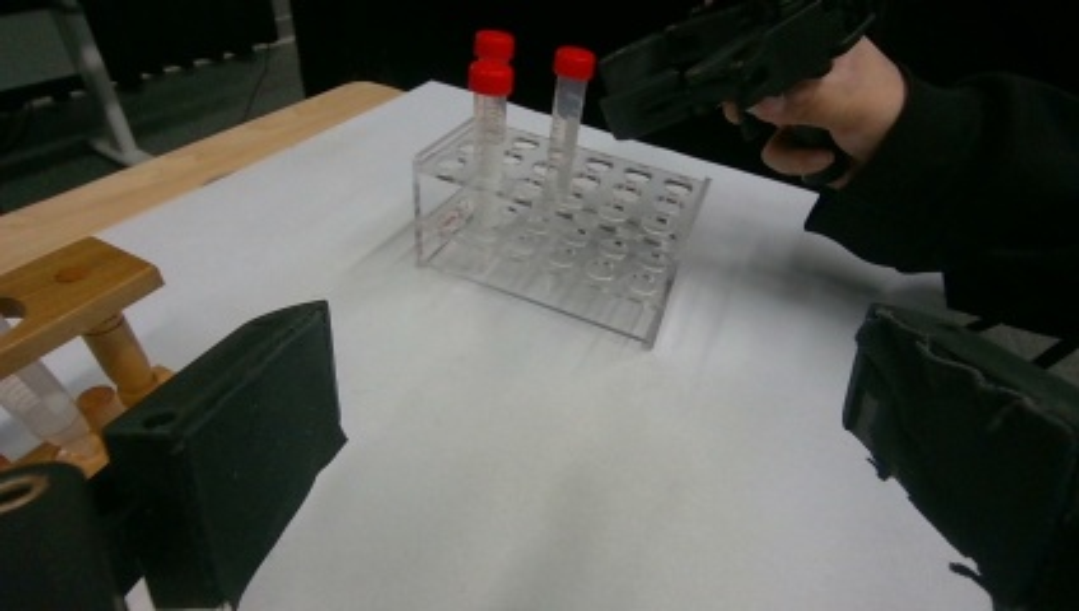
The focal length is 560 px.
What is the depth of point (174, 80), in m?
2.009
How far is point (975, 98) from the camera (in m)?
0.285
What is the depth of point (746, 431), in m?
0.276
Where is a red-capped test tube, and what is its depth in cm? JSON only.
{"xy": [573, 59], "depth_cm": 29.6}
